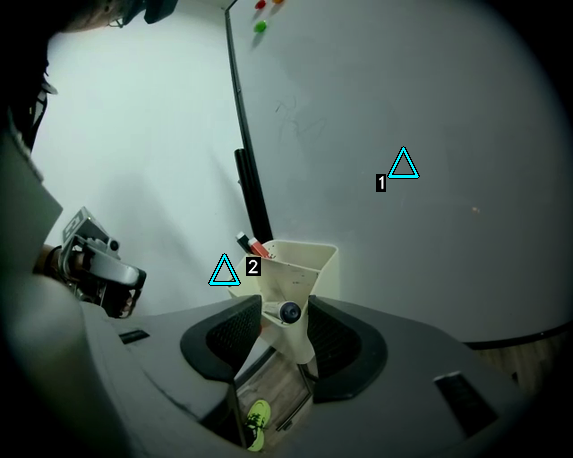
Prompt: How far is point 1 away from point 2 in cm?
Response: 68.8 cm

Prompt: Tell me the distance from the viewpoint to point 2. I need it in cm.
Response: 59.0 cm

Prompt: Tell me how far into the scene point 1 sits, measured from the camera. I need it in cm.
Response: 8.8 cm

